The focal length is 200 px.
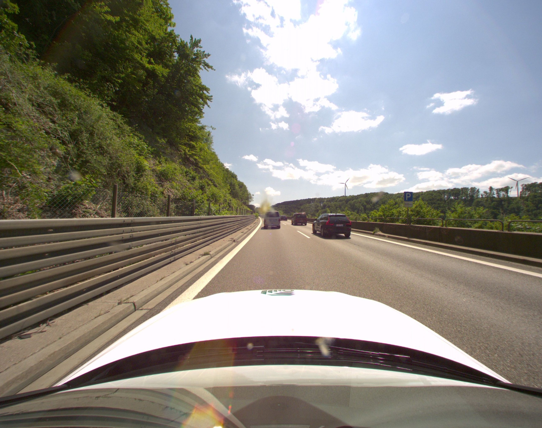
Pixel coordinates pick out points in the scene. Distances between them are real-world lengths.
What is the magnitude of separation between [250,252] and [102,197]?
19.2 feet

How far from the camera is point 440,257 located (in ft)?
22.9

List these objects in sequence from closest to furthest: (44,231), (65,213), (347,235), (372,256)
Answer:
(44,231), (65,213), (372,256), (347,235)

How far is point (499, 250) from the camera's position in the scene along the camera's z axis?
7.13m

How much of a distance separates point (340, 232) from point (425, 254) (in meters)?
5.26

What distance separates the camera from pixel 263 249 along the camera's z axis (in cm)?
920

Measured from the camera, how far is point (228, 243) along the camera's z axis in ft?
34.0

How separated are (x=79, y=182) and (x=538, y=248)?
535 inches

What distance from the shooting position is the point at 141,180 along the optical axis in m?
8.99

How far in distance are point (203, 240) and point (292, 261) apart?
5260 millimetres

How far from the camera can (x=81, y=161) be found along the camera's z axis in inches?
272

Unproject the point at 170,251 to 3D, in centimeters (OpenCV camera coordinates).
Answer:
(-302, 111, 587)

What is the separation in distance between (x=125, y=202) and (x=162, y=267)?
4.75 metres

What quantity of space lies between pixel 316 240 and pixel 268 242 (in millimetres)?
2875

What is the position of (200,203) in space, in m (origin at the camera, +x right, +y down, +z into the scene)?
(-4.40, -0.56, 11.99)

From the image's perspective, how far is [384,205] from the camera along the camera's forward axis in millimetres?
24695

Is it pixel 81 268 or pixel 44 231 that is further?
pixel 81 268

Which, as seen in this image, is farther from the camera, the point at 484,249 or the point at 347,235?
the point at 347,235

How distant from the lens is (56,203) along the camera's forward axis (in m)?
5.54

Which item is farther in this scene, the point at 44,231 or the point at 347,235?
the point at 347,235

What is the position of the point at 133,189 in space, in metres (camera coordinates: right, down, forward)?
(-6.14, -0.98, 8.79)

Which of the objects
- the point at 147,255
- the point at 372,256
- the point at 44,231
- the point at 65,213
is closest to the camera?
the point at 44,231

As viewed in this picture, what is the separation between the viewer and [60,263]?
2.83 meters
